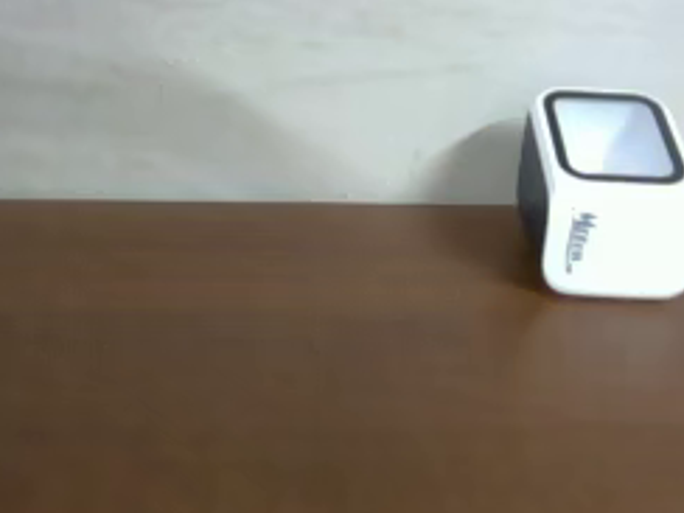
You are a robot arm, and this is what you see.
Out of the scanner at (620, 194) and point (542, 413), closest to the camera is point (542, 413).
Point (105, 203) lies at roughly 24.2 inches from the camera.
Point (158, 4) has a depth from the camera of 23.2 inches.
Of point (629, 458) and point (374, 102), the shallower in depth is point (629, 458).
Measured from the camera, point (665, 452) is 15.9 inches away.
